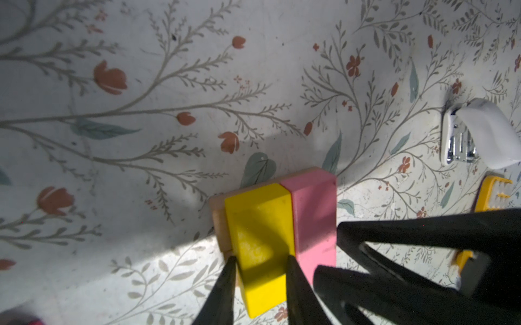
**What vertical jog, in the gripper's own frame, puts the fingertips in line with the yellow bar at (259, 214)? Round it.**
Up by 0.03 m.

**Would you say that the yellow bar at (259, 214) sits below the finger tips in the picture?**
No.

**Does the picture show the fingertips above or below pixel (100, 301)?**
Above.

